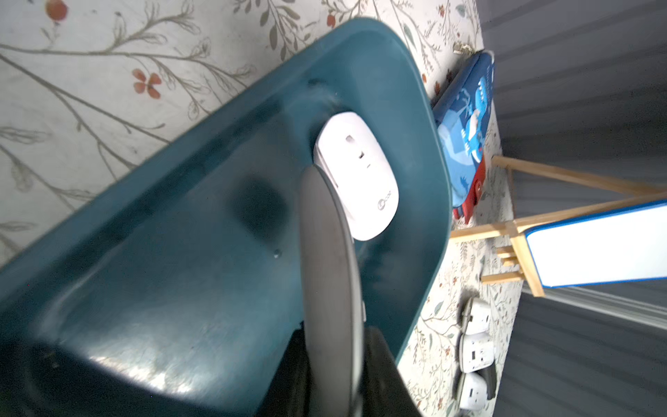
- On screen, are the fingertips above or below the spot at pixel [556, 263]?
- Below
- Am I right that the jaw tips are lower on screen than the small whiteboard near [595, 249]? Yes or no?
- Yes
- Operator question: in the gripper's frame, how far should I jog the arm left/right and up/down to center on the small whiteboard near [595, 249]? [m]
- 0.341 m to the right, 0.093 m down
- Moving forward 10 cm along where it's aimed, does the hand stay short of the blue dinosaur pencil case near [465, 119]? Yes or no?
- Yes
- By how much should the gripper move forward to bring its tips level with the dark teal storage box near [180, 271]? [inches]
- 1.3 in
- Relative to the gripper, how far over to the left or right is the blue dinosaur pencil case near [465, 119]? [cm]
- 15.4 cm to the right
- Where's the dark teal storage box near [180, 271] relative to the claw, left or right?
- Left
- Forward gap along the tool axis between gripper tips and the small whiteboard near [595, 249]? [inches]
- 7.3 in
